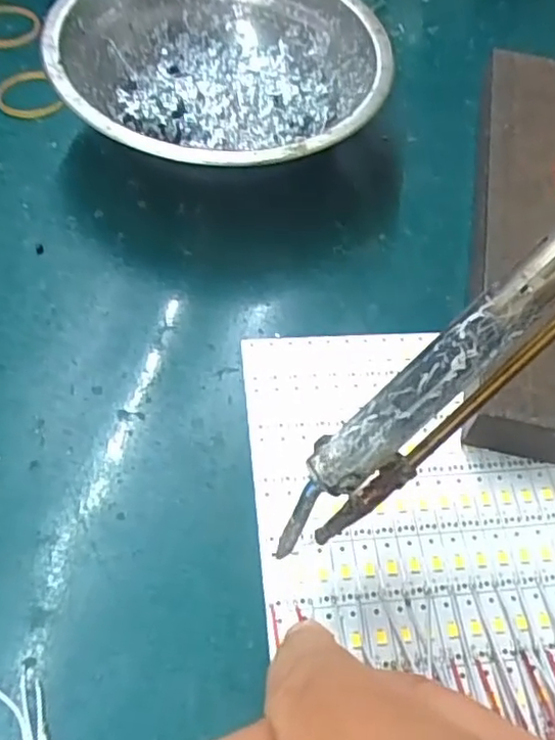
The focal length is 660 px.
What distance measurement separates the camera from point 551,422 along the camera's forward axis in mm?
191

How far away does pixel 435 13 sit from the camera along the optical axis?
332mm

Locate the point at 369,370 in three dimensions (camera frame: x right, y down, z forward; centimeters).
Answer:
(3.1, 0.0, 21.9)

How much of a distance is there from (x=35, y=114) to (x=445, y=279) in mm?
180

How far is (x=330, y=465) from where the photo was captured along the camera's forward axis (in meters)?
0.15

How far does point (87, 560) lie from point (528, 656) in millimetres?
121

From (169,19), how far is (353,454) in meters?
0.23

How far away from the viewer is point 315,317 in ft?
0.75

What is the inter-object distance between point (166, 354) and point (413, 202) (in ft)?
0.39

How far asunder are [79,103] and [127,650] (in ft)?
0.57

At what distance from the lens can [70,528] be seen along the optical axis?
0.18 m

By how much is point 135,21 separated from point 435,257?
161 millimetres

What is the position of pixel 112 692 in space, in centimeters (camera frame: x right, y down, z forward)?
(-4.1, 8.0, 16.5)

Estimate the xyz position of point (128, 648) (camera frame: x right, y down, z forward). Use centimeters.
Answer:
(-3.8, 7.1, 17.0)

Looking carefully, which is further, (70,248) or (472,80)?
(472,80)

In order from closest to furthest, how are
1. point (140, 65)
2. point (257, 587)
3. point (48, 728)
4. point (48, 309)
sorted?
point (48, 728), point (257, 587), point (48, 309), point (140, 65)

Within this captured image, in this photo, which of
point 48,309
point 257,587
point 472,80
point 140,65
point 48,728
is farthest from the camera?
point 472,80

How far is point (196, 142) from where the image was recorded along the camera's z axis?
0.26 metres

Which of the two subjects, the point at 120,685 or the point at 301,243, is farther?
the point at 301,243

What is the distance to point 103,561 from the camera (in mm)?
181

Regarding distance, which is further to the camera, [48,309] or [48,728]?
[48,309]

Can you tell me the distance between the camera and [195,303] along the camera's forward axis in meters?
0.23

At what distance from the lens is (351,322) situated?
0.750 feet
